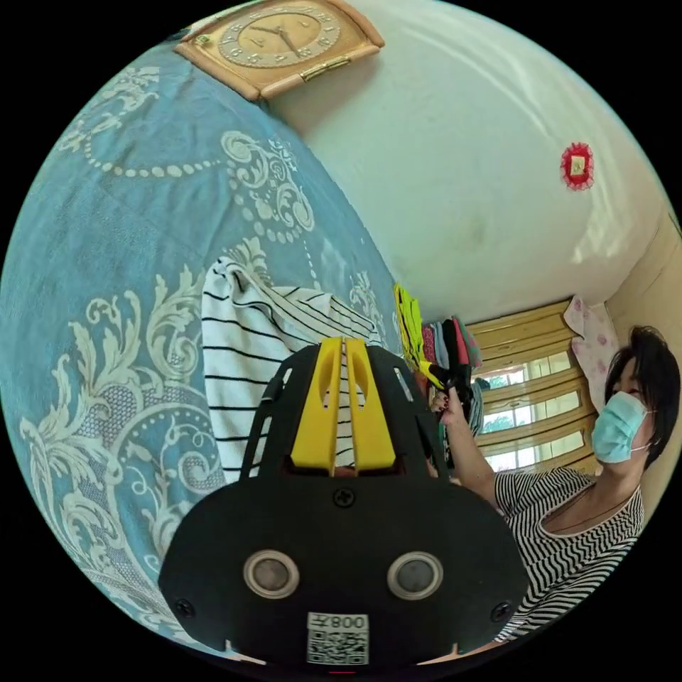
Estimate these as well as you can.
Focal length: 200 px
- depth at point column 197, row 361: 21.5 centimeters.
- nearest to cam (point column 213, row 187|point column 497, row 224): Point column 213, row 187.
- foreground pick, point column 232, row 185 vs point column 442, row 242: Point column 232, row 185.
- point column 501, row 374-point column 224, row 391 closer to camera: Point column 224, row 391.
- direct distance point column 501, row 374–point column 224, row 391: 322.4 centimeters.
